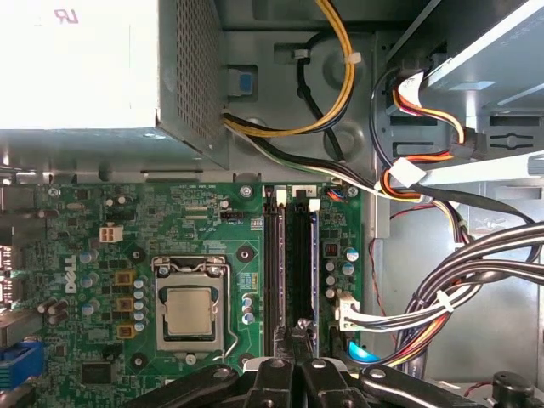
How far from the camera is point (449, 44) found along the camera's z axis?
15.4cm

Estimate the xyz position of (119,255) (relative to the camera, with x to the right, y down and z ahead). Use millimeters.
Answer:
(-105, 32, 233)

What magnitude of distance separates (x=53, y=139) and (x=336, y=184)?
6.63 inches

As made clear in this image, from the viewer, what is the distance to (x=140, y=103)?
8.9 cm

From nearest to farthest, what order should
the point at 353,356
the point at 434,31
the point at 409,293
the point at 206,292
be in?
the point at 434,31
the point at 353,356
the point at 206,292
the point at 409,293

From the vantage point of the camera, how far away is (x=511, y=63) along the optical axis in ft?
0.465

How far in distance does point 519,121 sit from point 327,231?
15.9 centimetres

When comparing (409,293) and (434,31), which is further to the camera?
(409,293)

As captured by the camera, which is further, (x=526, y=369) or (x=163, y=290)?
(x=526, y=369)

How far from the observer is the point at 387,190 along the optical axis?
0.694 ft

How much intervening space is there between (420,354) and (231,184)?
15.4cm

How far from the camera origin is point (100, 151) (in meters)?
0.141

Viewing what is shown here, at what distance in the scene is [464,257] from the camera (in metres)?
0.178

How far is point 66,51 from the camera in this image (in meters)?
0.088

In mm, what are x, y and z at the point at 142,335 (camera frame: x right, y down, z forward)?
(-90, 88, 234)

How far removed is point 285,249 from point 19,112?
0.549 ft

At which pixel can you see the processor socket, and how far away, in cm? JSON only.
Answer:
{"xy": [191, 309], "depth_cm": 22.8}

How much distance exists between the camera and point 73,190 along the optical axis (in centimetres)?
23.2
